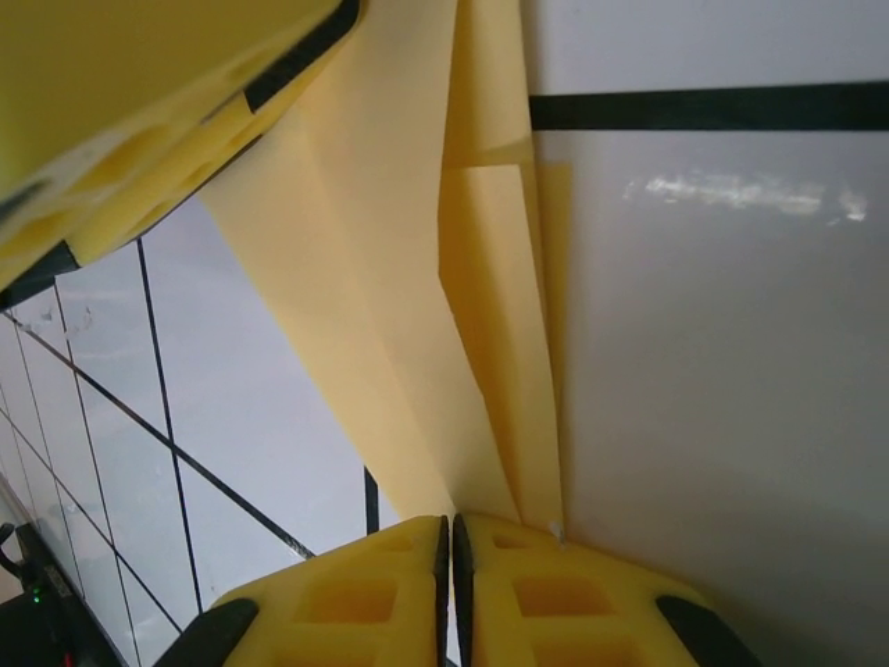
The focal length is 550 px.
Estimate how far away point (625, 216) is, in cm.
6.3
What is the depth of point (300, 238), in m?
0.104
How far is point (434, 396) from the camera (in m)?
0.090
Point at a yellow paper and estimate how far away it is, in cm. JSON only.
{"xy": [489, 281], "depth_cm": 7.7}
